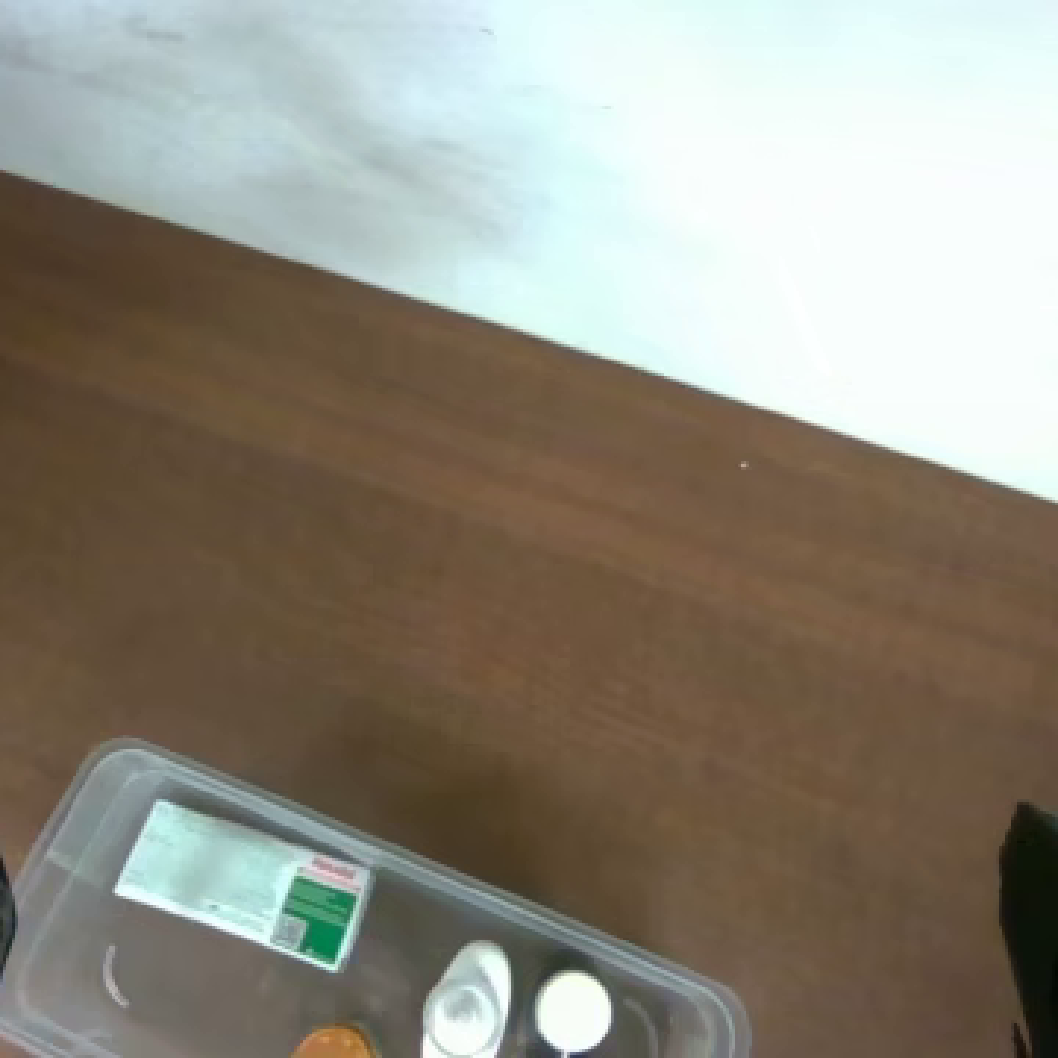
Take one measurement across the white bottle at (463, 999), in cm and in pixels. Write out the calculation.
Actual size ≈ 3.4 cm
Edges: (427, 999), (509, 999)
Apparent size = 509 - 427 = 82 px
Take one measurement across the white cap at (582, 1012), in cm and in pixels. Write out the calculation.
Actual size ≈ 3.1 cm
Edges: (536, 1012), (612, 1012)
Apparent size = 612 - 536 = 76 px
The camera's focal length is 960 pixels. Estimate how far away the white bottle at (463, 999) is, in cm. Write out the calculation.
Distance from the camera = focal length · actual size / apparent size = 960 · 3.4 / 82 = 39.8 cm
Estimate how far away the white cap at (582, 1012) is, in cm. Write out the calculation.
Distance from the camera = focal length · actual size / apparent size = 960 · 3.1 / 76 = 39.2 cm
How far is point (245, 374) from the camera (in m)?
0.666
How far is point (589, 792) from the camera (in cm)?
53.5
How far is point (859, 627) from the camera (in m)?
0.580
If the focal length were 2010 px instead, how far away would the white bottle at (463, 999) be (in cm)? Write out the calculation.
Distance from the camera = focal length · actual size / apparent size = 2010 · 3.4 / 82 = 83.3 cm
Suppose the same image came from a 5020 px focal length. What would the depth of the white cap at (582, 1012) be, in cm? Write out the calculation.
Distance from the camera = focal length · actual size / apparent size = 5020 · 3.1 / 76 = 204.8 cm
